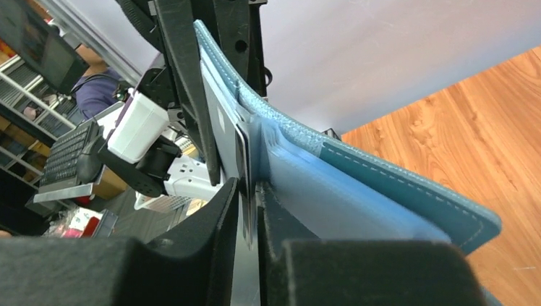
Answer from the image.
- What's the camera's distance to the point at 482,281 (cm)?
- Approx. 40.7 centimetres.
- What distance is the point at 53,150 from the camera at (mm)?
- Approx. 821 millimetres.
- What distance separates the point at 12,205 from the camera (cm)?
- Approx. 360.4 centimetres.
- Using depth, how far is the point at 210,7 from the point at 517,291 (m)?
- Approx. 0.459 metres.
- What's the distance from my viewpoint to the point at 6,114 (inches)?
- Approx. 141.4 inches.
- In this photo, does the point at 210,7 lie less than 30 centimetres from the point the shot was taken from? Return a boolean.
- True
